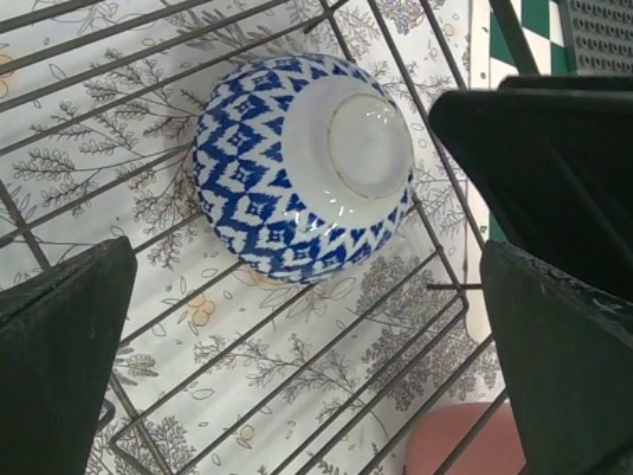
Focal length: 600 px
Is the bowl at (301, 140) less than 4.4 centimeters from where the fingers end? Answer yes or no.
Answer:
no
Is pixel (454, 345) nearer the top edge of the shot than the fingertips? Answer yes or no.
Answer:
no
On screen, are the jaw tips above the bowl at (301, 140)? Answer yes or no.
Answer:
no
